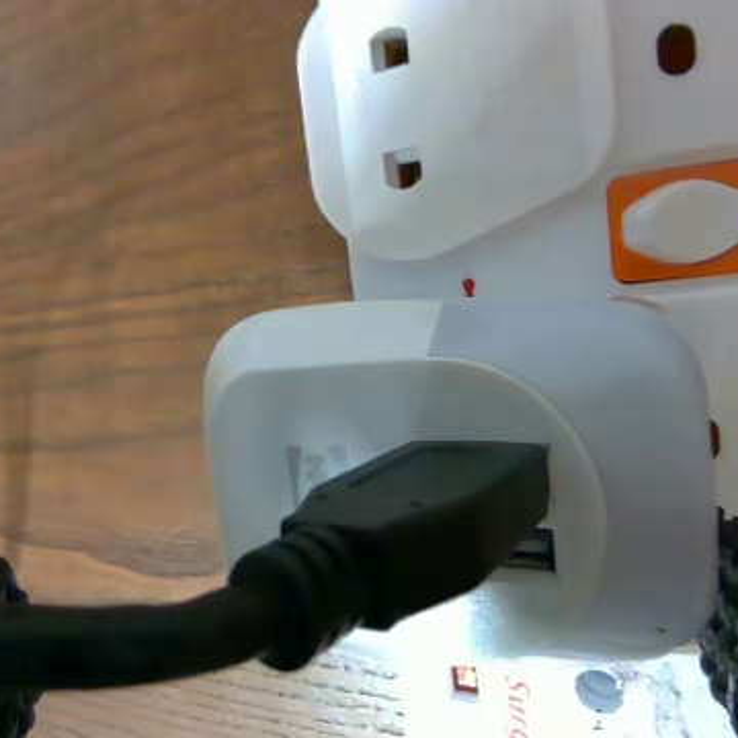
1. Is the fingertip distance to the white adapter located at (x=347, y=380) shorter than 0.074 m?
Yes.
